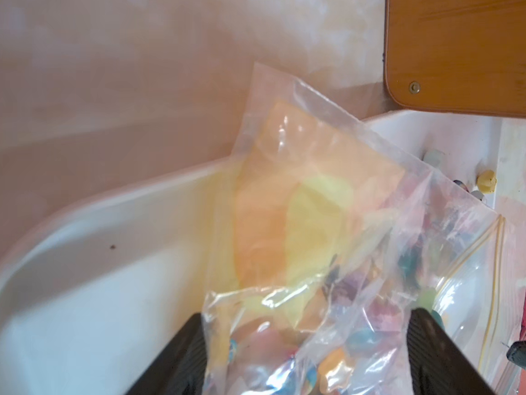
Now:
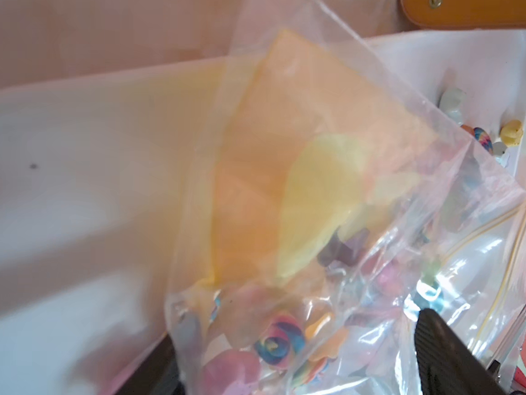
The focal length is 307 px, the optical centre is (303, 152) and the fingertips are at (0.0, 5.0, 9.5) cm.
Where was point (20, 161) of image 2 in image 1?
[104, 243]
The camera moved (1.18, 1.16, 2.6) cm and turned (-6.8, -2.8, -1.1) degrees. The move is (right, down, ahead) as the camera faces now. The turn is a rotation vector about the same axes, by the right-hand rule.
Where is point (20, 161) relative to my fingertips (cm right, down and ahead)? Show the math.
Match in image 1: (104, 243)
Lens distortion: small
With the camera's turn undone = (104, 243) rotated by (6.8, 2.8, 1.1) degrees = (128, 199)
Disparity in x = 128 - 20 = 108 px
Pixels from centre = 128 - 303 = -175 px
Depth = (focal length * move right - pixels from centre * move ahead) / disparity = (307 * 1.18 - (-175) * 2.6) / 108 = (362.26 - (-455)) / 108 = 817.26 / 108 = 7.6 cm
Right of the camera = (x - centre x) * depth / focal length = (20 - 303) * 7.6 / 307 = -7.0 cm
Down from the camera = (y - centre y) * depth / focal length = (161 - 152) * 7.6 / 307 = 0.2 cm
Offset = (right, down, depth) - fingertips = (-7.0, 0.2, 7.6) - (0.0, 5.0, 9.5) = (-7.0, -4.8, -1.9) cm
Is that point where the fingertips would close? no
